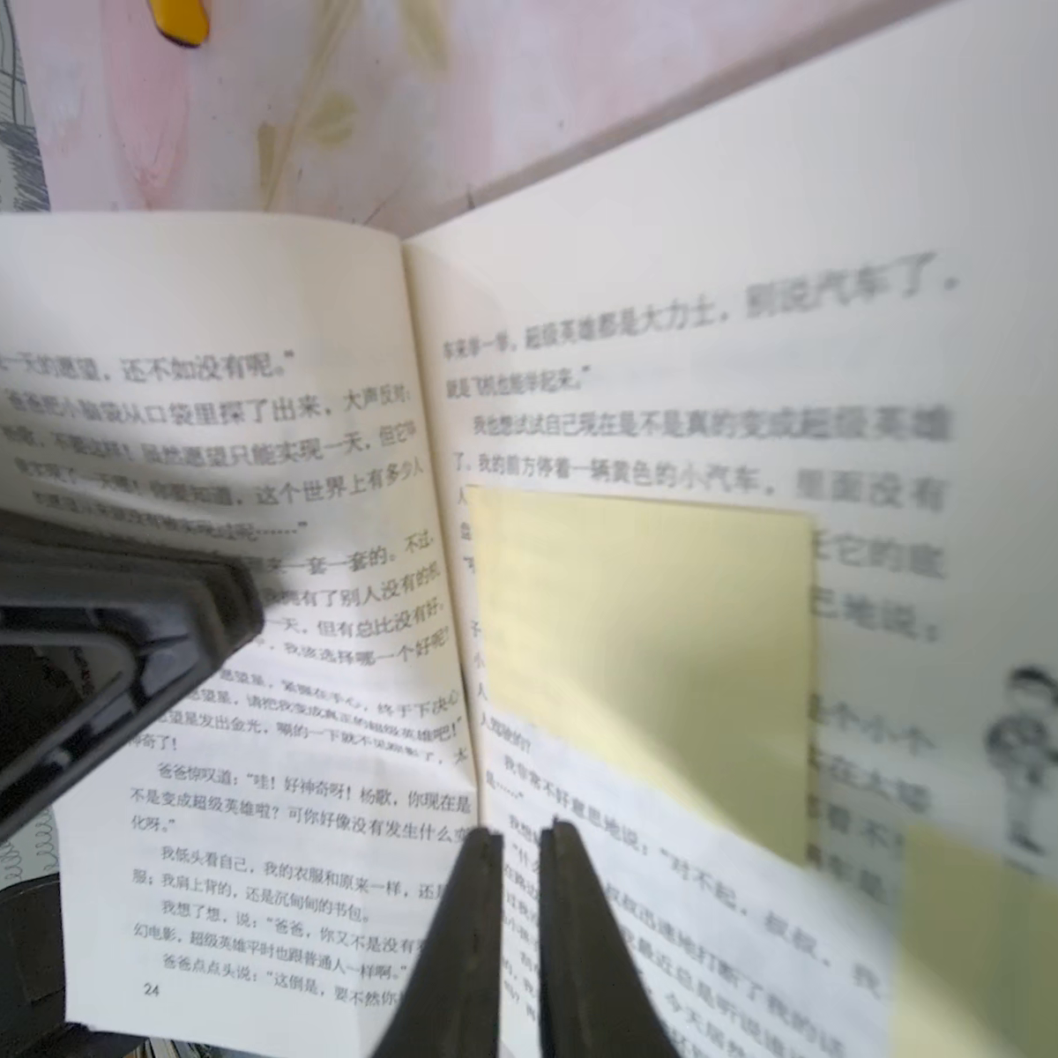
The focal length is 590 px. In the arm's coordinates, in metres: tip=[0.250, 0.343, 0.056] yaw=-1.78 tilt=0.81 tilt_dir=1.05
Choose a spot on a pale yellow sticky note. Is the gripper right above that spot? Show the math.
Pale yellow sticky note: pixel (645, 659)
Where the gripper would land: (626, 770)
Error right in the picture ≈ 0.004 m
Error up in the picture ≈ 0.023 m
Picture right, in the arm's axes = (cos(yaw), sin(yaw)) = (cos(-1.78), sin(-1.78)) = (-0.208, -0.978)
Picture up, in the arm's axes = (-sin(yaw), cos(yaw)) = (0.978, -0.208)
Move = error right * picture right + error up * picture up = 0.004 * (-0.208, -0.978) + 0.023 * (0.978, -0.208) = (0.022, -0.009) m
Target = tip + move = (0.250, 0.343) + (0.022, -0.009) = (0.272, 0.334) m
Distance to move = sqrt(0.022^2 + (-0.009)^2) = 0.024 m
Lined up (within 0.02 m)? 0.024 >= 0.02, so no
